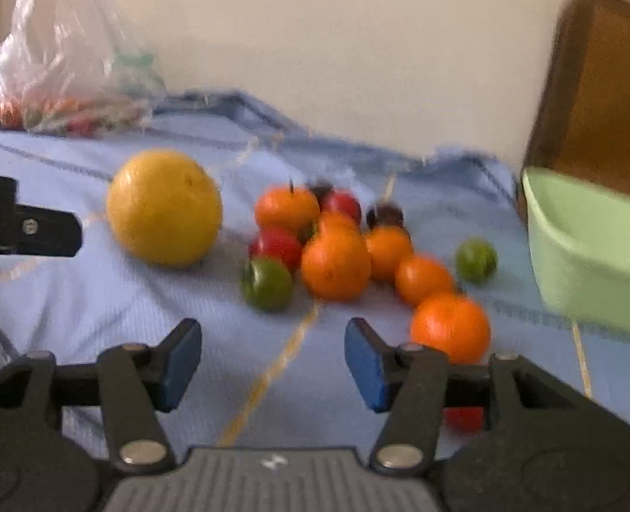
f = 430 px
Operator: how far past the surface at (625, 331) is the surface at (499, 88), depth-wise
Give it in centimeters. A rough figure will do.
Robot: 20 cm
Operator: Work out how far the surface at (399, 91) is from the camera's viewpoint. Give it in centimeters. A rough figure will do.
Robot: 46 cm
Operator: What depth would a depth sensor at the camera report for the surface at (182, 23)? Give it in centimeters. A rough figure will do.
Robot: 48 cm
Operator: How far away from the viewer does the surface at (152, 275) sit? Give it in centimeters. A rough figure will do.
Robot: 22 cm
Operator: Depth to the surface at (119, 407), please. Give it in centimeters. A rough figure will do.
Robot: 7 cm
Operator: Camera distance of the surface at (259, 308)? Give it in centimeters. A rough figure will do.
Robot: 21 cm
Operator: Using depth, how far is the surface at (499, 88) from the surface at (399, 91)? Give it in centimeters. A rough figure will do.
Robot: 12 cm
